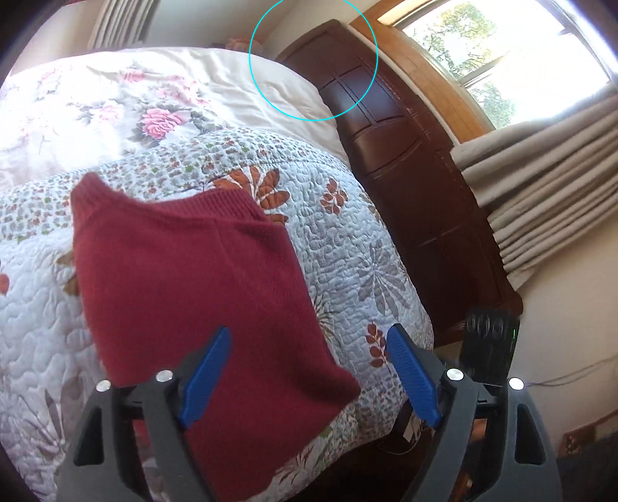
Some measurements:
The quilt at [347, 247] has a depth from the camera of 47.9 cm.
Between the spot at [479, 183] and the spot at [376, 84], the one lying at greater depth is the spot at [376, 84].
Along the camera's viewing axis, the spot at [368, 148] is 94.2 cm out.
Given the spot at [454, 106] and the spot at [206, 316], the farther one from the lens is the spot at [454, 106].
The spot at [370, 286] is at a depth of 48.8 cm.
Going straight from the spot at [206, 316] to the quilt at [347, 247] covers 33.6 cm.
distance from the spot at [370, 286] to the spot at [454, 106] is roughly 94.6 cm
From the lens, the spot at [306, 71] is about 98.7 cm away.
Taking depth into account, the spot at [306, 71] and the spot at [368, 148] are 61.0 cm apart.
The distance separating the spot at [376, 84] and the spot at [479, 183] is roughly 65.2 cm.
